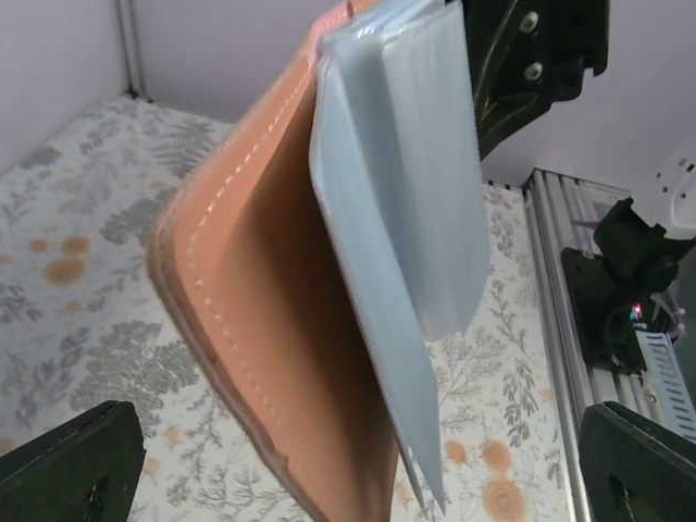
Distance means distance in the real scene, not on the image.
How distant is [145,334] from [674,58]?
803 mm

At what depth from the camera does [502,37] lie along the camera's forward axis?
163 mm

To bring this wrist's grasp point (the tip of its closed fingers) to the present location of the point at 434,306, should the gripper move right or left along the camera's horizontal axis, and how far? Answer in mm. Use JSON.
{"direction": "right", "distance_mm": 24}

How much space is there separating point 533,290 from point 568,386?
14.1cm

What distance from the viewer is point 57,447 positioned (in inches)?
2.90

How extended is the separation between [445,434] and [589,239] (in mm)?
425

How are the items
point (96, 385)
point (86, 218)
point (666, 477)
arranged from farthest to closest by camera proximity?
point (86, 218)
point (96, 385)
point (666, 477)

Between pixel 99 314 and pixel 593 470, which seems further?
pixel 99 314

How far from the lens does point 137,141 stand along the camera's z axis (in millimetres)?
698

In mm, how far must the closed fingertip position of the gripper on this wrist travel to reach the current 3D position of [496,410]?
424

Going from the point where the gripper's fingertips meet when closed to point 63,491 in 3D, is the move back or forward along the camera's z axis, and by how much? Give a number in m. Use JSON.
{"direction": "back", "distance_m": 0.021}

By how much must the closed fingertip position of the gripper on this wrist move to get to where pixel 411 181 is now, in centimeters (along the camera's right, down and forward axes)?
(1.4, -5.5, 3.0)

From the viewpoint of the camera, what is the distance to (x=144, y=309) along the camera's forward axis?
1.619ft

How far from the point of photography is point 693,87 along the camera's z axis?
699 millimetres

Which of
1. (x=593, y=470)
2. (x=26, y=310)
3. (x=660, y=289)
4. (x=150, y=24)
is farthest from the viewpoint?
(x=150, y=24)

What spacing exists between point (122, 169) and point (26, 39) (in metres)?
0.19

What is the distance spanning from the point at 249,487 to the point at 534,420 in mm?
285

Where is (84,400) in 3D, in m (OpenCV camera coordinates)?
(-0.232, 0.123, 0.415)

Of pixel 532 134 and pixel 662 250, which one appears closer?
pixel 662 250

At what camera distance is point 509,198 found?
2.481 feet

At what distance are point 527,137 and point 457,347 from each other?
44.7 cm

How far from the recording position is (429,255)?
0.14 m

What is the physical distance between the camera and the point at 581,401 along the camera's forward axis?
498 millimetres

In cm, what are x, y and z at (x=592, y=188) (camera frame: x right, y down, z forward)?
(42.7, -12.6, 81.3)

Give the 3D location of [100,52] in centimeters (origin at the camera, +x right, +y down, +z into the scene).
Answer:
(-38.9, -32.8, 73.8)

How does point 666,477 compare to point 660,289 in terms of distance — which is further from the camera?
point 660,289

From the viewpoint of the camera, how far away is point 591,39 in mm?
192
